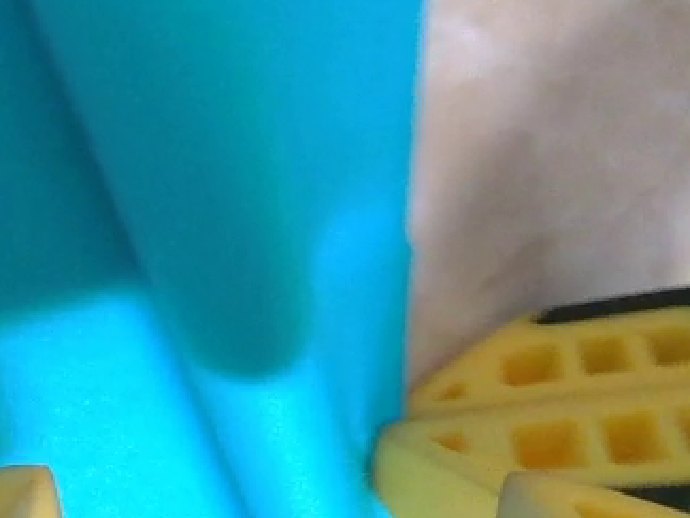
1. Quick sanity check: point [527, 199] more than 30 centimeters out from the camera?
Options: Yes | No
No
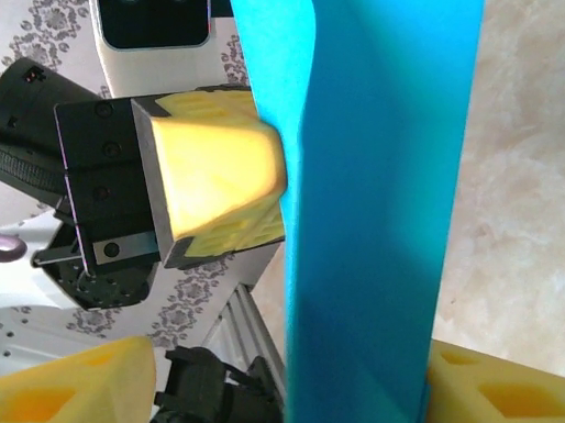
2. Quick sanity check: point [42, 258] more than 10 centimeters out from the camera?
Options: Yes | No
Yes
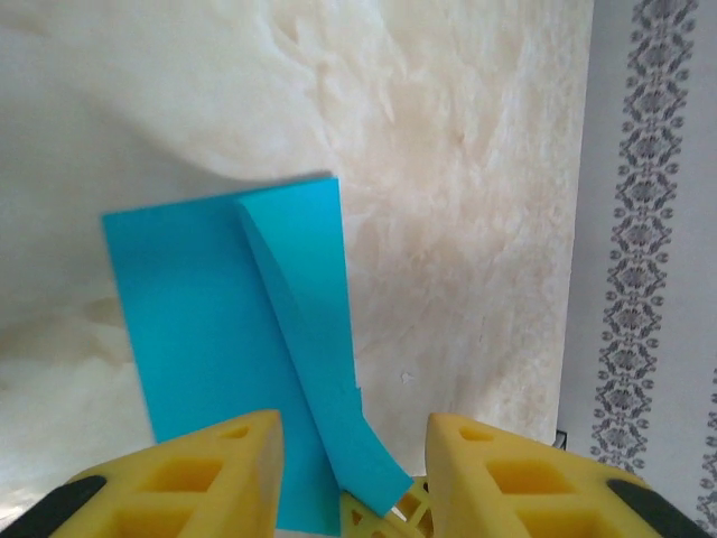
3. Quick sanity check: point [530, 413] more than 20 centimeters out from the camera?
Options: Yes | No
Yes
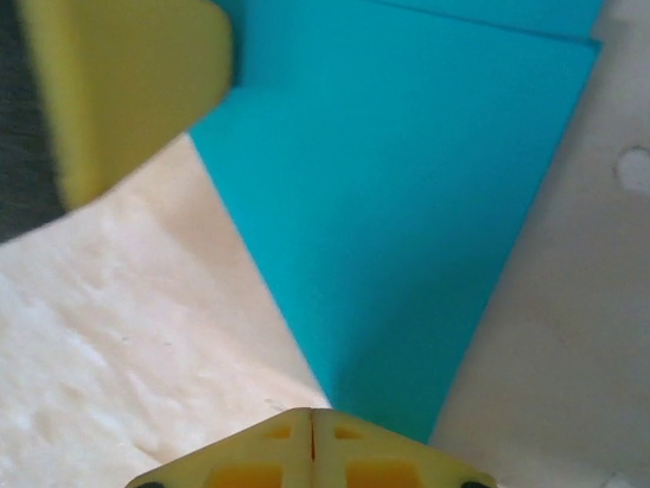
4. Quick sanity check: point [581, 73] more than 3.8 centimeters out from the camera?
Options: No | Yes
Yes
